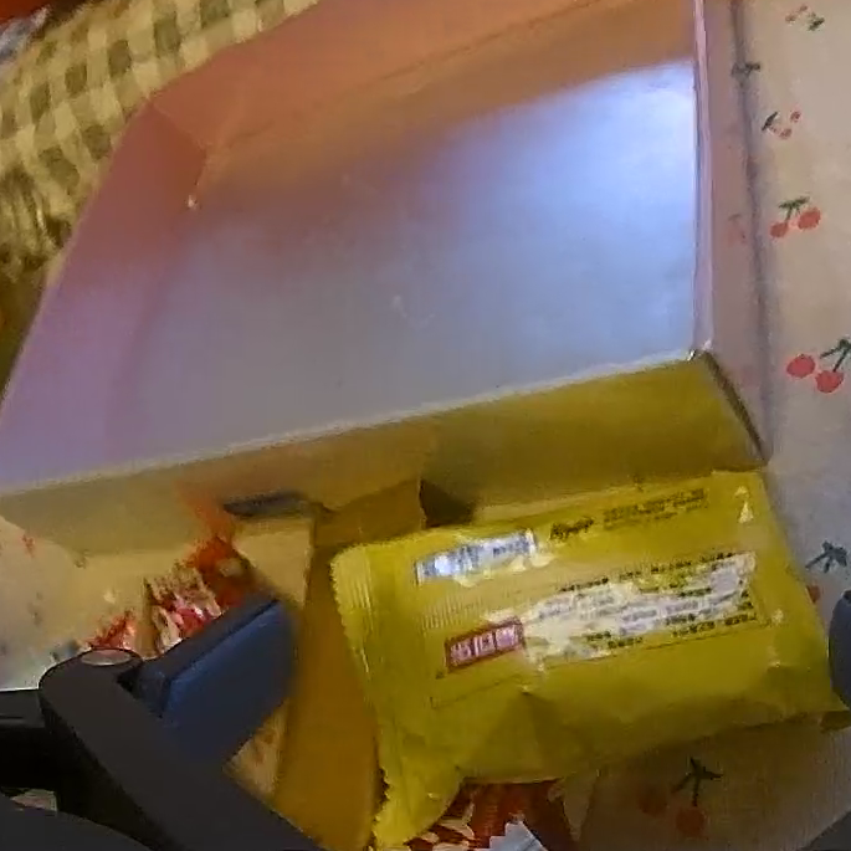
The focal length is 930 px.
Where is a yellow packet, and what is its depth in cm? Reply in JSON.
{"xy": [593, 631], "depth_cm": 15.5}
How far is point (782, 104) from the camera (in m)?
0.248
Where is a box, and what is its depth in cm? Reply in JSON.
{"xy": [440, 227], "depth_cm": 28.5}
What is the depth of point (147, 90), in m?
0.373
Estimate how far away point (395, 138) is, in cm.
32.4
